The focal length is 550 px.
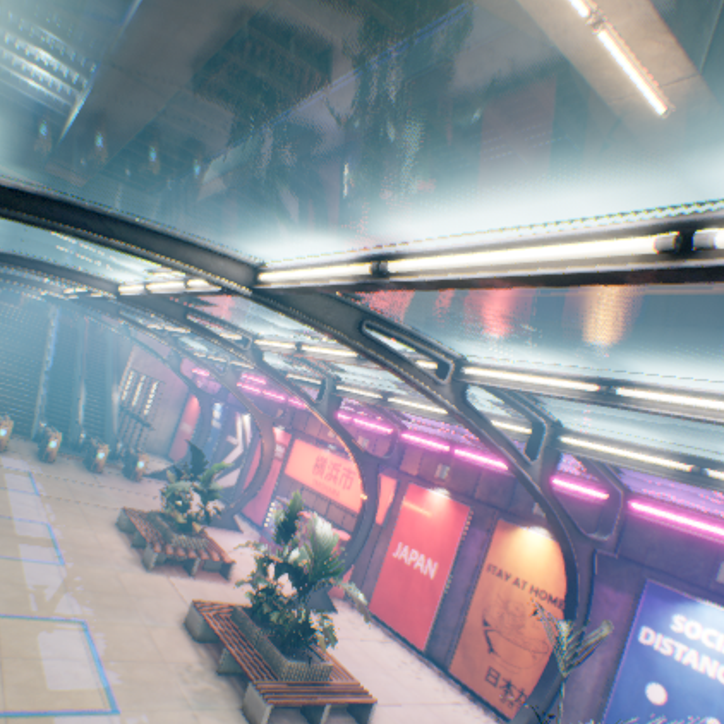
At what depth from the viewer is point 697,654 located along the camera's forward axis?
35.6 ft

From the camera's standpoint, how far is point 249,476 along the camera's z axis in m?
25.6

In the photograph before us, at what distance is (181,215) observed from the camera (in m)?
34.2

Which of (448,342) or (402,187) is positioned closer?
(402,187)

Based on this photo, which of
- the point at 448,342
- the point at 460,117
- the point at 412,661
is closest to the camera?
the point at 412,661

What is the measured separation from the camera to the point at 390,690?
1260 cm

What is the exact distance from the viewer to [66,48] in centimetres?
1982

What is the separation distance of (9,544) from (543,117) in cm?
1840

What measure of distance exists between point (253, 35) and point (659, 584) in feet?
56.1

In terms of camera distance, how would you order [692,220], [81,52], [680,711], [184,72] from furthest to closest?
[81,52]
[184,72]
[680,711]
[692,220]

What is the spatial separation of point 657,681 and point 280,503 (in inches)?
550

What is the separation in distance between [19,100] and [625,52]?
26.9 m

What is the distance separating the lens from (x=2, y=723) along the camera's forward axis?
6977mm

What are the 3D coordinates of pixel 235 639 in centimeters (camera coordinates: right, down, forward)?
(-268, 583, 1091)

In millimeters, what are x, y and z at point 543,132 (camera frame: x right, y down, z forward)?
(5074, -6497, 16922)

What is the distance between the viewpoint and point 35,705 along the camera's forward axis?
7.56 m

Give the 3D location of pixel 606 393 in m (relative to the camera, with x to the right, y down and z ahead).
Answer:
(2.85, 0.41, 6.82)

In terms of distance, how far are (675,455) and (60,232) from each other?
8881mm

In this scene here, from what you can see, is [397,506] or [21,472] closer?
[397,506]

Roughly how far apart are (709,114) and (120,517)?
719 inches

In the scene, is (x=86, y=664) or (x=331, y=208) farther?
(x=331, y=208)

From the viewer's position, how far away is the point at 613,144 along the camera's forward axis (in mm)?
13065

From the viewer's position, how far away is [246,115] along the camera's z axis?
21.3m
